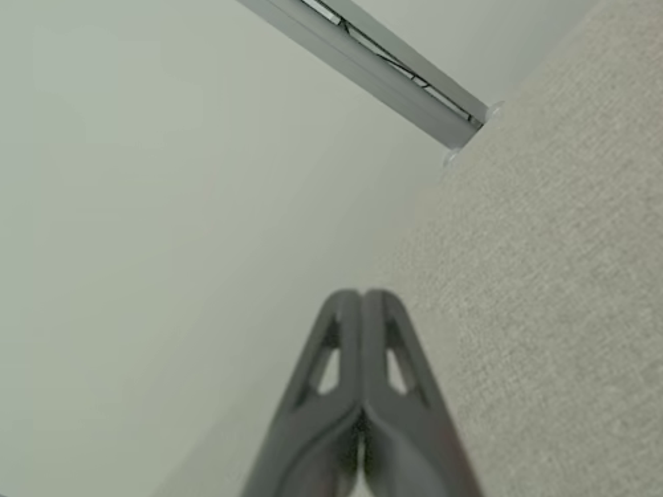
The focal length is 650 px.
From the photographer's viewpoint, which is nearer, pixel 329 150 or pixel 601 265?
pixel 601 265

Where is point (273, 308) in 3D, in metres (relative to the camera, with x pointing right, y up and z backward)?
(-0.078, -0.080, -0.889)

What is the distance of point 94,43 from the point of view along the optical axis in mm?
686

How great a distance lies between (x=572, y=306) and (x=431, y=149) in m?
0.518

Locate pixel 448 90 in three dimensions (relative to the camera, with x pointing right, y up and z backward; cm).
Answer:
(12.6, 17.0, -70.0)

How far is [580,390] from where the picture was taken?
0.215 meters

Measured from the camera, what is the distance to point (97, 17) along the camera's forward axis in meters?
0.671

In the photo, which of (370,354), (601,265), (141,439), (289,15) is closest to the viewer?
(370,354)

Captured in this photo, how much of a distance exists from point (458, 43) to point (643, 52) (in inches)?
15.67

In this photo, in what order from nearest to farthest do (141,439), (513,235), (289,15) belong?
(513,235) → (289,15) → (141,439)

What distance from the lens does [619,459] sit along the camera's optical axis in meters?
0.189

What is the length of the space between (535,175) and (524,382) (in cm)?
11.8

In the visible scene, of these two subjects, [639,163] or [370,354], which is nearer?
[370,354]

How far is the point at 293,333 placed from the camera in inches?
35.85

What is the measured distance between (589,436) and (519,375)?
4.5 centimetres

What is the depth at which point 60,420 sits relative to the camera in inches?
41.39

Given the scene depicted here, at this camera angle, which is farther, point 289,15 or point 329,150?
point 329,150

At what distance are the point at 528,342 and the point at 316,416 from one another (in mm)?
190

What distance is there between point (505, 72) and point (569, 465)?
55.5cm

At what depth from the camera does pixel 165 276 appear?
2.840 feet

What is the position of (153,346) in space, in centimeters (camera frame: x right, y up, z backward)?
(-25.5, -14.0, -94.3)

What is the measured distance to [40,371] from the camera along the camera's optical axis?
3.238ft

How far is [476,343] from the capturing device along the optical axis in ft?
0.911
